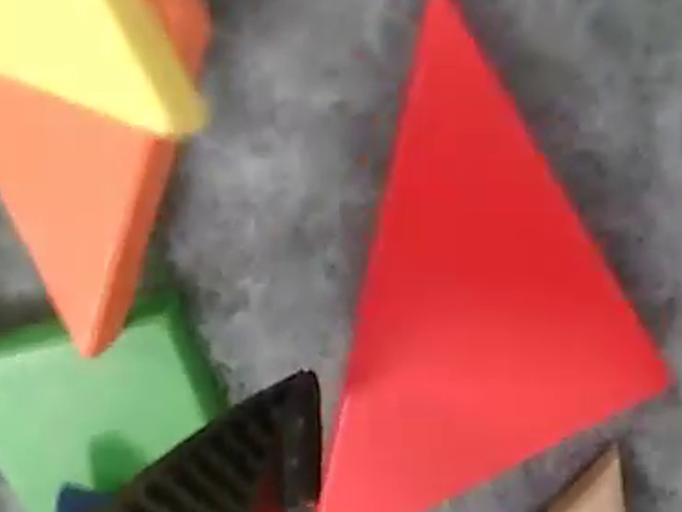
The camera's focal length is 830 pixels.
Guess how far the red triangle at (488, 292) is from the lens. Give it in inches.
=> Roughly 4.6 inches.
At what distance from the camera does the spot at pixel (85, 32) appear, in inches?
=> It's roughly 3.6 inches from the lens.
Where along the depth axis is the spot at pixel (576, 222), counting from the camera, in inches?
=> Estimated at 4.4 inches.
Can you tell how much farther the camera is from the spot at pixel (222, 367) than from the spot at pixel (534, 188), in inches?
=> Approximately 1.0 inches.
Tell me the distance from the camera to the spot at pixel (462, 228). Give it in inches.
=> It's roughly 4.4 inches from the lens.
Can you tell how far the spot at pixel (343, 33) is from the camera, in inches?
=> The spot at pixel (343, 33) sits about 4.4 inches away.
Find out if the spot at pixel (442, 19) is farther than 1.8 inches from the camera
=> Yes
